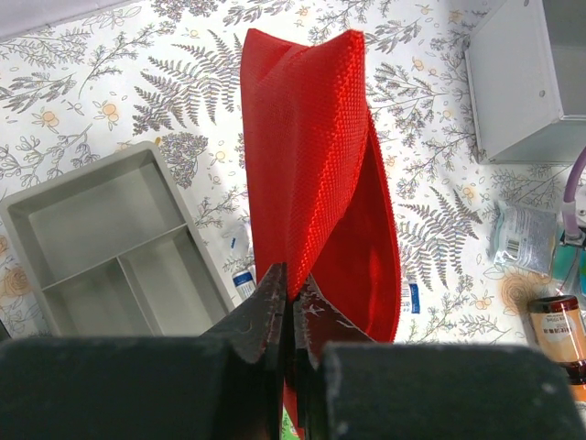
[INFO] true distance the red pouch seen at (309,156) to the spot at pixel (360,280): 7.5 centimetres
[INFO] true distance the spot at pixel (584,315) to the grey tray seen at (111,242): 51.0 centimetres
[INFO] true distance the spot at pixel (349,180) to the spot at pixel (368,231): 4.6 centimetres
[INFO] true distance the spot at pixel (280,329) to the spot at pixel (559,330): 40.7 centimetres
